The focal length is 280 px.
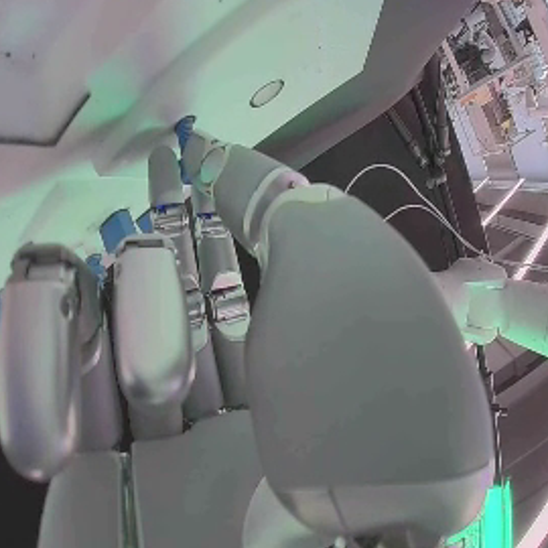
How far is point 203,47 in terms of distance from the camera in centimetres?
8.4

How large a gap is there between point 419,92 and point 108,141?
0.756 m

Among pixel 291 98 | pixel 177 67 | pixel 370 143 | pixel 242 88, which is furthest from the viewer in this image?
pixel 370 143

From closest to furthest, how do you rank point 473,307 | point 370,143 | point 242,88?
point 242,88, point 473,307, point 370,143

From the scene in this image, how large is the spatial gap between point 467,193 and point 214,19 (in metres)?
1.417

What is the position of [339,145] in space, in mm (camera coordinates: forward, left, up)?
(623, -160, 248)

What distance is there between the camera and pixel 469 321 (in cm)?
40.5

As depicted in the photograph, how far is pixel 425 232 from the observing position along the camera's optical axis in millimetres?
630

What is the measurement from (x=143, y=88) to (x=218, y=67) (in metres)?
0.034

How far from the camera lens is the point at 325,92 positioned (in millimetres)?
224

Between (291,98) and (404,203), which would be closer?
(291,98)

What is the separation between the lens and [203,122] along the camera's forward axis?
138 millimetres

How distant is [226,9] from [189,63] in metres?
0.023

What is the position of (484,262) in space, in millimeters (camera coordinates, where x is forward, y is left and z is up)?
(408, -375, 9)

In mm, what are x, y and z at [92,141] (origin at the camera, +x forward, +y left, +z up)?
(92, 74, 42)

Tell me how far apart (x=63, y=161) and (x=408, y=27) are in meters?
0.255

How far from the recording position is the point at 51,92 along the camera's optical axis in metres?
0.042

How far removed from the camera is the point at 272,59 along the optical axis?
4.80 inches

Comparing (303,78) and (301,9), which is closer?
(301,9)

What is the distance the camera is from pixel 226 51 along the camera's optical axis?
0.309 feet

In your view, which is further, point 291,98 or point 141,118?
point 291,98

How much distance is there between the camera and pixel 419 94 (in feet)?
1.977

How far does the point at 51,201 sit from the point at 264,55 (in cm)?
12.1
